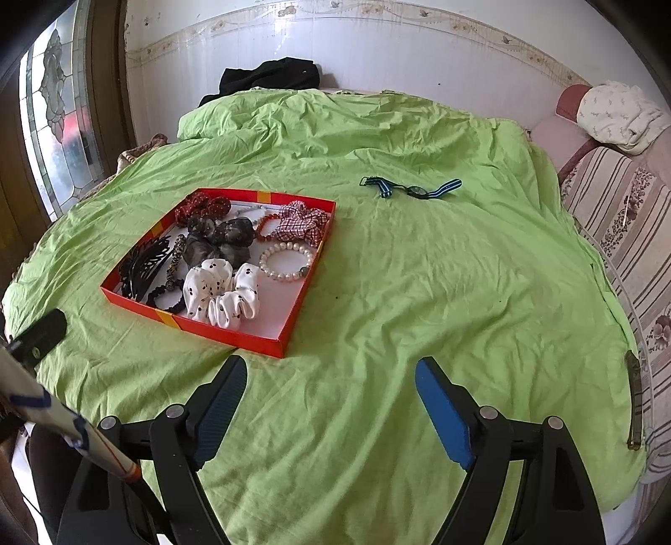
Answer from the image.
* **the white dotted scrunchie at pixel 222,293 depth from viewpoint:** 24.3 cm
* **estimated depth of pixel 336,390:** 20.8 cm
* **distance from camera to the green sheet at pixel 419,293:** 29.9 cm
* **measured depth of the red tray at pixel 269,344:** 21.8 cm
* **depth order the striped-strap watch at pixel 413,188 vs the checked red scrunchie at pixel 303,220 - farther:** the striped-strap watch
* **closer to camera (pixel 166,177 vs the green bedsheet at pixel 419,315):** the green bedsheet at pixel 419,315
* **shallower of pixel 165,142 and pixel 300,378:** pixel 300,378
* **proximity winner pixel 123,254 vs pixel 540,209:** pixel 123,254
